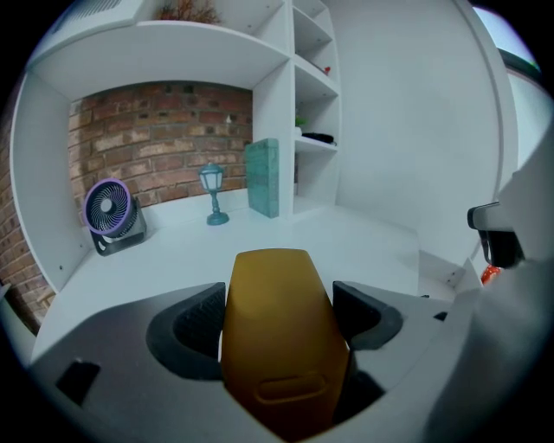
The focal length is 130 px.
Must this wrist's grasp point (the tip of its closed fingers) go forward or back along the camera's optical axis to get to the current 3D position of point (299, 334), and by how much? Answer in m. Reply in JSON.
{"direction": "back", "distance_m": 0.050}

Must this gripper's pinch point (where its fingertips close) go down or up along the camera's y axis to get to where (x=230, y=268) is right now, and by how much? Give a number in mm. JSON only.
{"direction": "down", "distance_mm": 38}

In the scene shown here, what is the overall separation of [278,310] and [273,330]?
0.013 m

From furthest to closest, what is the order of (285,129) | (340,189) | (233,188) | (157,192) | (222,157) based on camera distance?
(340,189) → (233,188) → (222,157) → (157,192) → (285,129)

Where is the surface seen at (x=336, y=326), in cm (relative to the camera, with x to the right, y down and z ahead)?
(3.7, 7.0, 6.6)

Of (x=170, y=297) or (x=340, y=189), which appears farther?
(x=340, y=189)

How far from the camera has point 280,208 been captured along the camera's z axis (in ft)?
1.427

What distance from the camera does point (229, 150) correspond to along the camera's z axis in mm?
516

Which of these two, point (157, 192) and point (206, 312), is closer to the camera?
point (206, 312)

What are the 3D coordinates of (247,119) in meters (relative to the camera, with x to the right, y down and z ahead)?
(-0.143, -0.457, 0.513)

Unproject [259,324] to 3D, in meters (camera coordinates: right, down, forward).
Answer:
(-0.011, 0.063, 0.064)

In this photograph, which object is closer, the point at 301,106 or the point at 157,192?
the point at 157,192

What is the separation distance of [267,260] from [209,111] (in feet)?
2.026

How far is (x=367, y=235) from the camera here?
0.325 metres

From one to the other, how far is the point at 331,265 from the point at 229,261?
0.640ft

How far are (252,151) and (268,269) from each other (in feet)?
1.418

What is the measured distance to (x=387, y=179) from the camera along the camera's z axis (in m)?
0.506

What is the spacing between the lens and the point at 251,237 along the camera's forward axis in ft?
1.061

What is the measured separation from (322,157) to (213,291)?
62.4 centimetres

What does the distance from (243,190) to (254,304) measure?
0.498 m

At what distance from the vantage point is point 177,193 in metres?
0.433

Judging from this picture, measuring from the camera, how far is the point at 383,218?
0.558 metres

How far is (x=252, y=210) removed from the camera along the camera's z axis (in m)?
0.512

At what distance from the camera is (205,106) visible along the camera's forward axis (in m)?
0.387

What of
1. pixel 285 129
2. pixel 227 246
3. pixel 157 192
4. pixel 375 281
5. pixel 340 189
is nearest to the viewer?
pixel 375 281

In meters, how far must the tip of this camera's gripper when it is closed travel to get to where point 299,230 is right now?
0.254

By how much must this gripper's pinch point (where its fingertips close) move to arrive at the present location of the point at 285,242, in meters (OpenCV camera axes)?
(0.009, 0.004, 0.193)
